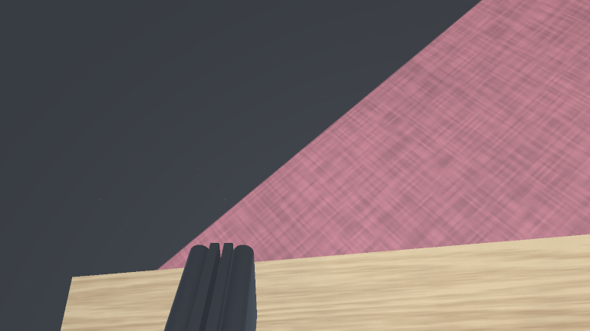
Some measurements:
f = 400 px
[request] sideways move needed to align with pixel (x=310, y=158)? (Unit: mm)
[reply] right: 35 millimeters
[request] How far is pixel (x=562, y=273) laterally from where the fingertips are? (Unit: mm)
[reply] right: 194 millimeters
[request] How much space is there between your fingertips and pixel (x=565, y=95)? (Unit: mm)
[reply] 338 millimeters
